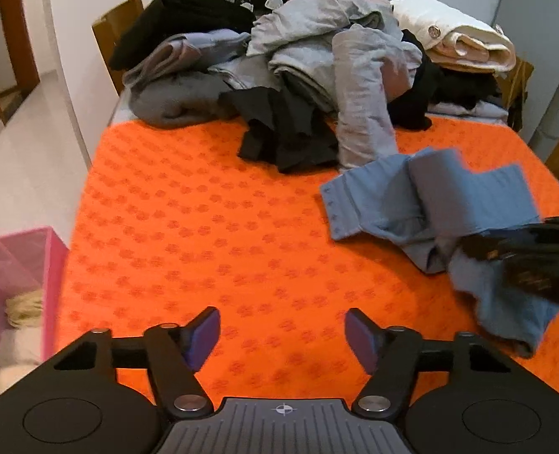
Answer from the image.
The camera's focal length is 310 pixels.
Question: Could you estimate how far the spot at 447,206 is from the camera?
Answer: Looks like 0.225 meters.

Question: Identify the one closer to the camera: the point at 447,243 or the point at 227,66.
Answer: Pretty sure it's the point at 447,243.

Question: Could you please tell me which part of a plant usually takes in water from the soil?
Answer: The roots

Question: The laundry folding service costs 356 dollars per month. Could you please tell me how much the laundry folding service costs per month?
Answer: The laundry folding service costs 356 dollars per month.

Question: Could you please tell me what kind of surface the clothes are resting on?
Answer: A table with a bright cover

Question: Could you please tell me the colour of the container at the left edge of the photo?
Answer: The container at the left edge is pink.

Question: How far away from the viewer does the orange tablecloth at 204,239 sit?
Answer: About 0.282 meters.

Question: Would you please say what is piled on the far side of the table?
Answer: A pile of clothes and fabric is on the far side of the table.

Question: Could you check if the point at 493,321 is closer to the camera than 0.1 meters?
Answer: No

